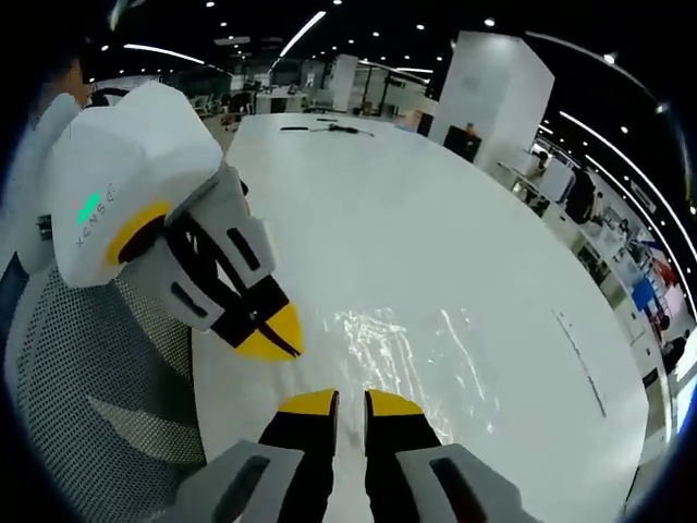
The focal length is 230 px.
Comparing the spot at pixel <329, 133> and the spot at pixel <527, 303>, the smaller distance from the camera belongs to the spot at pixel <527, 303>.
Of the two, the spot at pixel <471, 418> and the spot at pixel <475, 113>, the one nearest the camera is the spot at pixel <471, 418>.
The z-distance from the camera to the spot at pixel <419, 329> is 250mm.
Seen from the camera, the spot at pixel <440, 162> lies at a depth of 809mm.
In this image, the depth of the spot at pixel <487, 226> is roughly 489mm.
